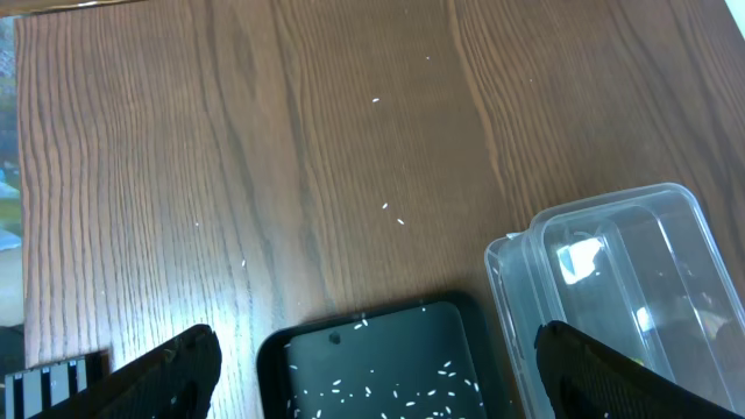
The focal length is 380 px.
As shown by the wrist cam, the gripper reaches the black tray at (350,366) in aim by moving down.
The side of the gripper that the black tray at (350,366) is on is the left.
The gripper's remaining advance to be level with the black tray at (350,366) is sixteen centimetres.
